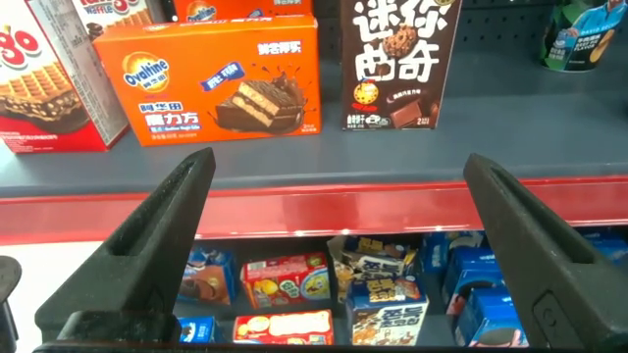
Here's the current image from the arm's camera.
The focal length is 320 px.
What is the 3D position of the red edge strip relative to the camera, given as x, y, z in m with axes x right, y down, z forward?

[0.035, 0.021, 0.244]

